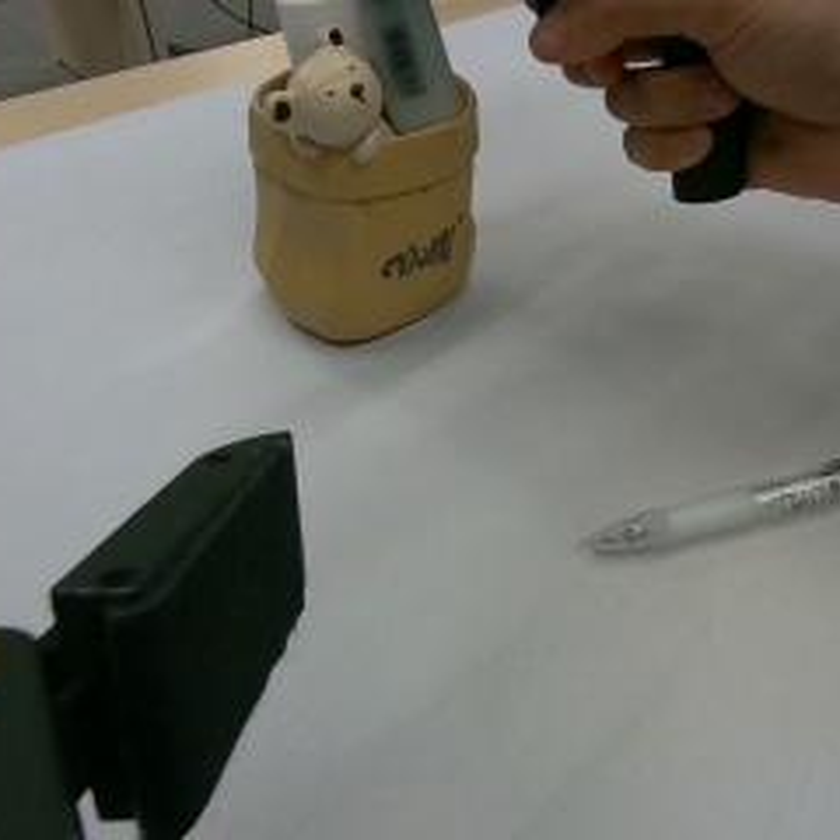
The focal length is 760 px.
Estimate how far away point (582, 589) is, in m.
0.221
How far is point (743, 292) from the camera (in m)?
0.331
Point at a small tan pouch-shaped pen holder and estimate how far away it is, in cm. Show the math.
Position in the image: (362, 250)
Edge pixels: (258, 207), (472, 211)
Span in the image = √((472 - 258)² + (211 - 207)²) = 214 px
Physical span ≈ 7.4 cm
Depth = focal length × physical span / span in the image = 760 × 7.4 / 214 = 26.3 cm
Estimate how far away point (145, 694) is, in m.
0.065
